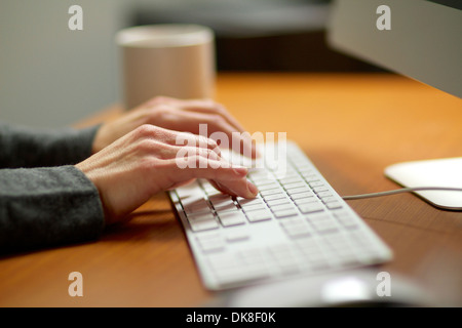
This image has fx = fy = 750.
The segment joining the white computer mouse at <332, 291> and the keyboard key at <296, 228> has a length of 8 cm.
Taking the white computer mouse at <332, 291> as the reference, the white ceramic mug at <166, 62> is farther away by 33 cm.
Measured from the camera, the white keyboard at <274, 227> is 46 cm away.
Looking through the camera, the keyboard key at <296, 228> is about 45 cm away.
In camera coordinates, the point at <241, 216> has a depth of 47 cm.
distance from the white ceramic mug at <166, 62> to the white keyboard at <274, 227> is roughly 29 cm
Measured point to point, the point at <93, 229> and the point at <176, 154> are 7 cm apart.
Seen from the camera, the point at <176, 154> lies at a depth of 50 cm.
